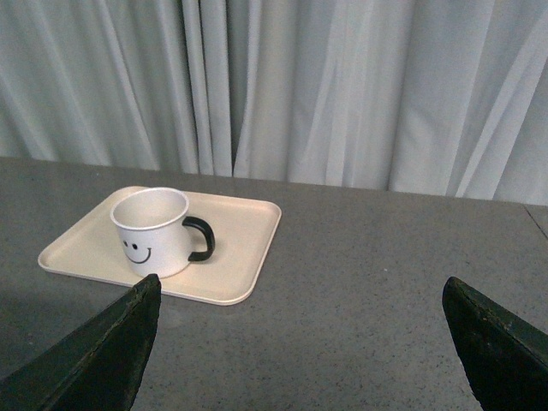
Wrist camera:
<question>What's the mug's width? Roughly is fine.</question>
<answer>0.10 metres</answer>
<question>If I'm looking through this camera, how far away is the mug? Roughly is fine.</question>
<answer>0.40 metres</answer>
